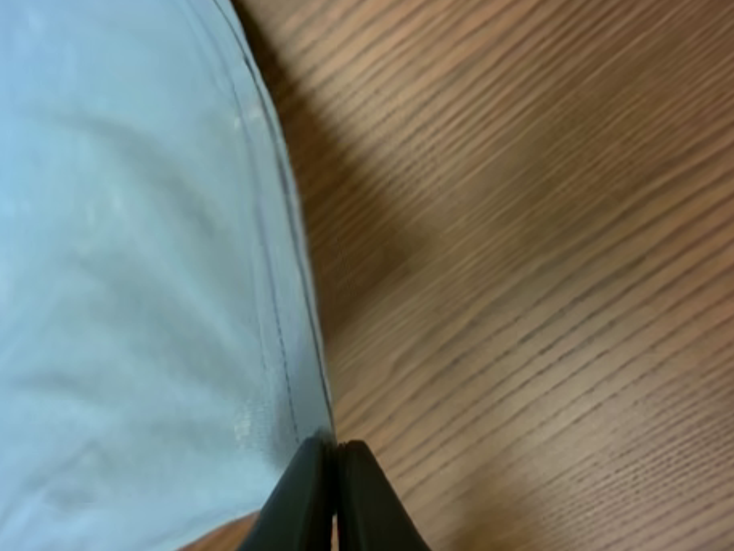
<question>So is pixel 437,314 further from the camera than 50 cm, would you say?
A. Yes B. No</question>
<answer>B</answer>
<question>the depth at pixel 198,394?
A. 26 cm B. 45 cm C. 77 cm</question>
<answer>A</answer>
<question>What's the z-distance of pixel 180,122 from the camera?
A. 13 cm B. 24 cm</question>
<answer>B</answer>
